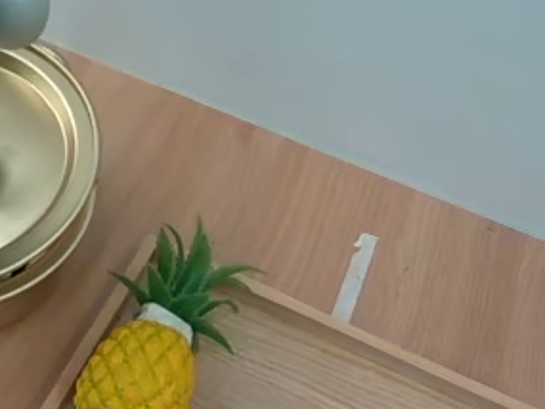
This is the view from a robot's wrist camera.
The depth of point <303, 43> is 0.500 m.
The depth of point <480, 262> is 0.529 m.
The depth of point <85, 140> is 0.388 m.
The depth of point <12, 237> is 0.353 m.
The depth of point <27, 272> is 0.362 m.
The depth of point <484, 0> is 0.441 m.
